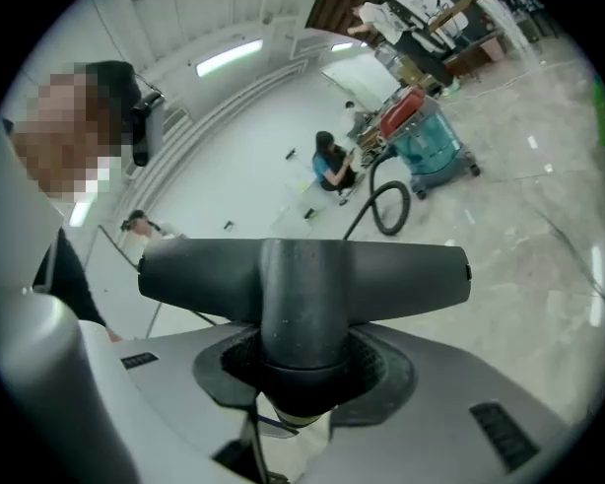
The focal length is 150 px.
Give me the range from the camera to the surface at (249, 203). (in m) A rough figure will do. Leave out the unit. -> 2.46
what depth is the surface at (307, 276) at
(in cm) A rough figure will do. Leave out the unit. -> 8
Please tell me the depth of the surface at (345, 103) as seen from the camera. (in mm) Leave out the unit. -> 2803
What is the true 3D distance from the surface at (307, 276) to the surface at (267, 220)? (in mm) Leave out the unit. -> 2584
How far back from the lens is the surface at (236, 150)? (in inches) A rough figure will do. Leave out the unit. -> 92
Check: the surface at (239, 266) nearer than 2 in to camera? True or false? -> False.
